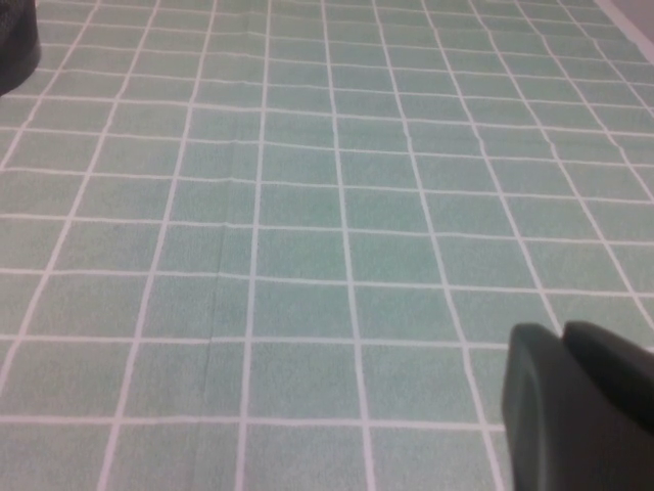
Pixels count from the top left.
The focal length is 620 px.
I'd like to know which is nearer the camera: the spot at (383,296) or the spot at (398,109). Reply in plain English.
Pretty sure it's the spot at (383,296).
I'd like to know which is nearer the camera: the spot at (514,152) or the spot at (384,56). Reply in plain English.
Pretty sure it's the spot at (514,152).
I'd like to know which is nearer the camera: the spot at (555,275) or the spot at (199,91). Reply in plain English.
Pretty sure it's the spot at (555,275).
